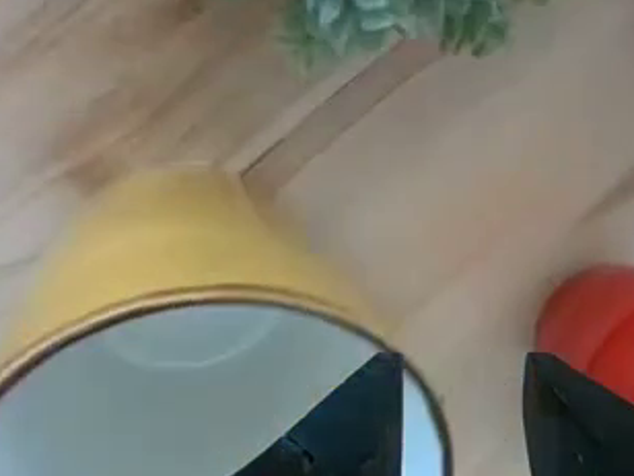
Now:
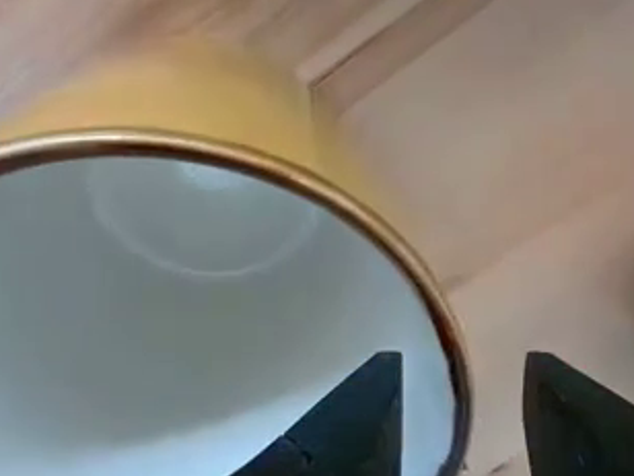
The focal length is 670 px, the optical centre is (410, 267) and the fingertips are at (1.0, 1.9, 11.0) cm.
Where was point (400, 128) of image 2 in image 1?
[313, 212]
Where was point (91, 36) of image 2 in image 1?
[24, 162]
